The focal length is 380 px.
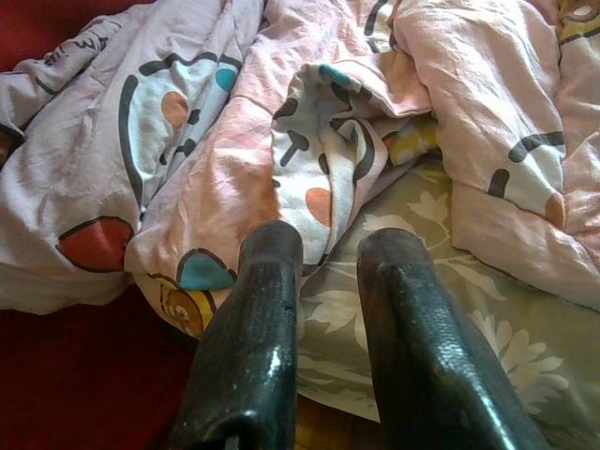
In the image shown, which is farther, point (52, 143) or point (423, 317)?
point (52, 143)

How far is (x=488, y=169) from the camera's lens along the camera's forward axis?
264 mm

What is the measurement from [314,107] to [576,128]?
0.634ft

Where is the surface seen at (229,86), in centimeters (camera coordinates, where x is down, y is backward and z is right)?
(-15.0, -40.4, -7.6)

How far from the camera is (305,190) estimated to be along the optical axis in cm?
27.7

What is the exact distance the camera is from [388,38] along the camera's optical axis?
0.441 meters

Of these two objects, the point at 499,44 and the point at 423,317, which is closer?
the point at 423,317

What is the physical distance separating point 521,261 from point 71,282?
0.372 m

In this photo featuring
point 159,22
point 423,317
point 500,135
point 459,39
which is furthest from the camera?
point 159,22

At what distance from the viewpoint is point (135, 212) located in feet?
1.105

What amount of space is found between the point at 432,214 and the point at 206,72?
0.258 m

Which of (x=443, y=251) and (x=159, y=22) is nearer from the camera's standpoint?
(x=443, y=251)

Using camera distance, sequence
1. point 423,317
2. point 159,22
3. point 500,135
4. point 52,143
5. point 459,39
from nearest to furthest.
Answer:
point 423,317 < point 500,135 < point 459,39 < point 52,143 < point 159,22

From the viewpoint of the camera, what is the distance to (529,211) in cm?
26.1

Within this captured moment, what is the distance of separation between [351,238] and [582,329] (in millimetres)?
174

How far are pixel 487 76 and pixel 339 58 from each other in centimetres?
19.3

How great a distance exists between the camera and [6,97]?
330 mm

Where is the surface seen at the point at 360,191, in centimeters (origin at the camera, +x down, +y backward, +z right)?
(-2.7, -29.8, 4.8)

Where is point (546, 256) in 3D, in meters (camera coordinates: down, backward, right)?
(0.021, -0.254, 0.168)

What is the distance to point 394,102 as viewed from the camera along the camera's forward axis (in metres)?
0.306

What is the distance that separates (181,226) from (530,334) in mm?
277

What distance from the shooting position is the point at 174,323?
0.337 metres

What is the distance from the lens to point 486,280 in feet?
0.913
